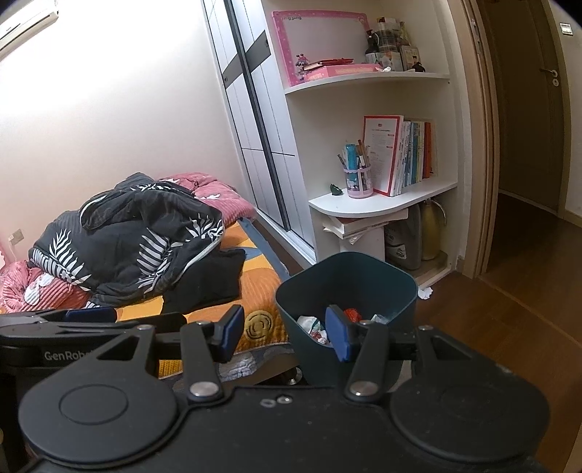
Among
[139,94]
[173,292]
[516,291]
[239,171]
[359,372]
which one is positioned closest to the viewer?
[359,372]

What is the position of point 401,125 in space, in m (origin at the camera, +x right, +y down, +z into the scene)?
(0.372, -0.394, 0.753)

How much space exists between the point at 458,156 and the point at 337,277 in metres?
0.69

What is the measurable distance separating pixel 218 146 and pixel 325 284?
154.3 centimetres

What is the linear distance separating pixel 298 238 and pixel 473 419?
1.41 meters

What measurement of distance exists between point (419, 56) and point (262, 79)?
678mm

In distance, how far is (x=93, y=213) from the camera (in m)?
0.69

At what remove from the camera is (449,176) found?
0.88 m

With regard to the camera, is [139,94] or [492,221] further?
[139,94]

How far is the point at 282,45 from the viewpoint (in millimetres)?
703

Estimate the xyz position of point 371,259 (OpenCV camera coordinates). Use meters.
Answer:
(0.175, 0.025, 0.534)

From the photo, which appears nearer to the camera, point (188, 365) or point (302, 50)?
point (188, 365)

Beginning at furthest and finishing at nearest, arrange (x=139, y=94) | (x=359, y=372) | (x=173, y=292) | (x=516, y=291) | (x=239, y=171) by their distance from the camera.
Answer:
(x=239, y=171), (x=139, y=94), (x=516, y=291), (x=173, y=292), (x=359, y=372)

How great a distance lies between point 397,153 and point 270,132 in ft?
2.17

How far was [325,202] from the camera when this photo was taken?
0.92m

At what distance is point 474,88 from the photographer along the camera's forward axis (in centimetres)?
62.5

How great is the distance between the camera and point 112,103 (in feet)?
4.45

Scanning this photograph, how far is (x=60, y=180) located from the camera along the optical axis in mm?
1380

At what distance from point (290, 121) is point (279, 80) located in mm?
150

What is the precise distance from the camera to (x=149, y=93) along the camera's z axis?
1439mm

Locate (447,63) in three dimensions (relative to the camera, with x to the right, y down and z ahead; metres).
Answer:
(0.562, -0.640, 0.646)

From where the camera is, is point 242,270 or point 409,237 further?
point 409,237

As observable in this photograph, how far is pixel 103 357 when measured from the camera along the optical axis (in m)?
0.06
